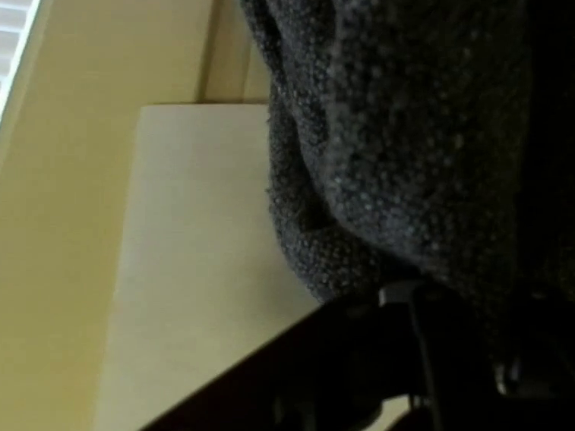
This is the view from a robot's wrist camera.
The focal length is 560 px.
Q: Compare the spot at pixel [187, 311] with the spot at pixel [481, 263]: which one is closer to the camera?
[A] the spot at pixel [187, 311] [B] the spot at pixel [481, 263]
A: [B] the spot at pixel [481, 263]
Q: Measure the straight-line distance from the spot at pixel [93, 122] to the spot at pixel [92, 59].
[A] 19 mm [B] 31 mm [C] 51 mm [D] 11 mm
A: [C] 51 mm
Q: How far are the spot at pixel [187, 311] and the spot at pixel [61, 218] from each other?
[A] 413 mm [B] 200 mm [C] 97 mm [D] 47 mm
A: [C] 97 mm
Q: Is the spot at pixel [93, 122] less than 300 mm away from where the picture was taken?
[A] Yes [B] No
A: [B] No
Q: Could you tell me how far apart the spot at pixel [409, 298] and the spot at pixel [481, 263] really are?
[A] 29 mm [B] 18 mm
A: [B] 18 mm
